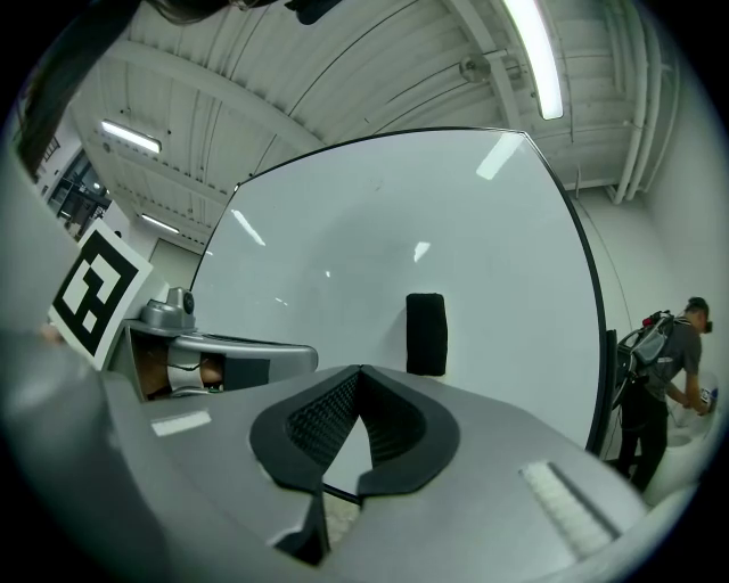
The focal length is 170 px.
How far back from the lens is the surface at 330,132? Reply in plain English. I'd estimate 122 cm.
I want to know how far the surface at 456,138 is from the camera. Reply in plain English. Roughly 32 cm.
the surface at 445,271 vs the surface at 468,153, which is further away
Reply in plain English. I'd go with the surface at 468,153.
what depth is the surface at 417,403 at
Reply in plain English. 7 cm.
